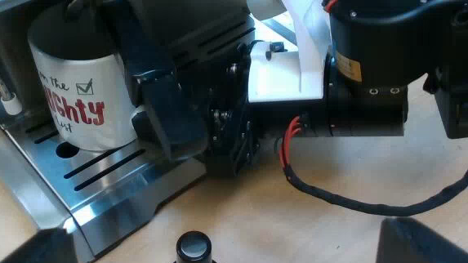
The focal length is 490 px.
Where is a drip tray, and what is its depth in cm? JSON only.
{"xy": [112, 190], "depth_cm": 38.2}
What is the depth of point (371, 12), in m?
0.278
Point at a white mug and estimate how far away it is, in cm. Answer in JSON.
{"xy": [81, 72], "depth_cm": 33.9}
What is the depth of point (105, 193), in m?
0.380
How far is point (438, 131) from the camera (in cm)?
51.1
